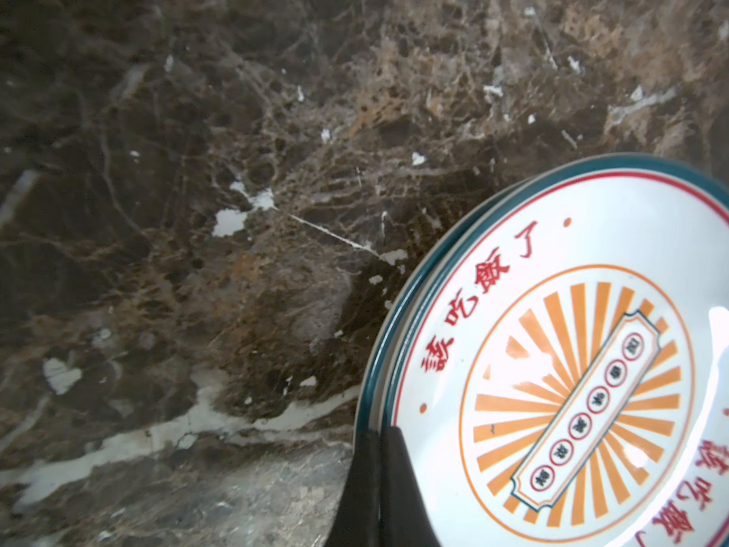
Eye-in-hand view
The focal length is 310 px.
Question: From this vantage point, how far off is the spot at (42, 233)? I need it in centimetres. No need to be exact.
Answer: ~9 centimetres

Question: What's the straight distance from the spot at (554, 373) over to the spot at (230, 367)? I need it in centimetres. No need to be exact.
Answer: ~12 centimetres

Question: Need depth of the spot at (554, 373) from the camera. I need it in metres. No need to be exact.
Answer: ~0.12 metres

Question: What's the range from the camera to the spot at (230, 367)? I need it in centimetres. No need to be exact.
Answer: ~10 centimetres

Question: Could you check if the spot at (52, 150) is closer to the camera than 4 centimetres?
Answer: No

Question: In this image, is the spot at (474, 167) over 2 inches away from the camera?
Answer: Yes

